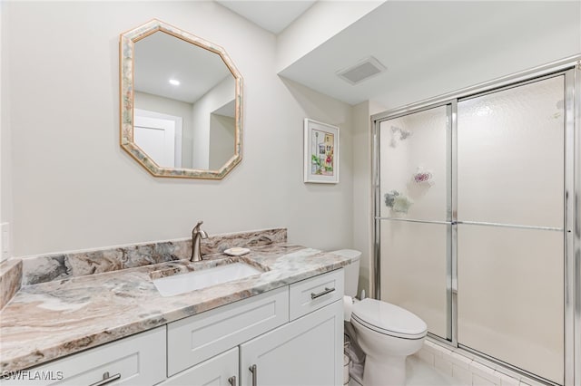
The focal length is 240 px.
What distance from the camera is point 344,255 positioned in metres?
2.03

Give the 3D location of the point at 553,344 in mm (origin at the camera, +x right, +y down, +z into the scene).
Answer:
(1621, 938, 1479)

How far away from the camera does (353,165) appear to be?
7.82 feet

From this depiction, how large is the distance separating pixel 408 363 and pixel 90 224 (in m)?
2.26

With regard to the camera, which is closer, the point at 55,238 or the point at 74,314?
the point at 74,314

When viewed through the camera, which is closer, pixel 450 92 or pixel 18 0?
pixel 18 0

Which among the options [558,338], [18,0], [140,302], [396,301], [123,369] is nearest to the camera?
[123,369]

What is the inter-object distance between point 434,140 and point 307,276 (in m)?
1.63

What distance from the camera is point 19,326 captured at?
0.64 metres

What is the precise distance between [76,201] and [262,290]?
0.90 meters

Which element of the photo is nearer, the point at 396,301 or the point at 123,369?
the point at 123,369

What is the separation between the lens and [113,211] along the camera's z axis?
3.68 feet

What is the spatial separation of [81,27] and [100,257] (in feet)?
3.35

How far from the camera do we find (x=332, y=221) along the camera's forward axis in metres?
2.16

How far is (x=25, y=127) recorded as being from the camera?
3.10 ft

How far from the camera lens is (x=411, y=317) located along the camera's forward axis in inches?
61.7

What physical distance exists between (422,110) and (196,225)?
78.4 inches

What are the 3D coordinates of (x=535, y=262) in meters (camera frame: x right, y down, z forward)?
(1.59, 0.45, 1.56)

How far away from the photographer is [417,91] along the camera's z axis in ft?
6.47

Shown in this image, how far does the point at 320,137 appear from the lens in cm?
204

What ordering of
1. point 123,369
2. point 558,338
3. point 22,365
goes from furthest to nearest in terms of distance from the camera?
point 558,338 → point 123,369 → point 22,365

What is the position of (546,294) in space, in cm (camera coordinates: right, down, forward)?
(162, 65, 152)

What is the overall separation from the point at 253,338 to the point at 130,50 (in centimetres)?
142
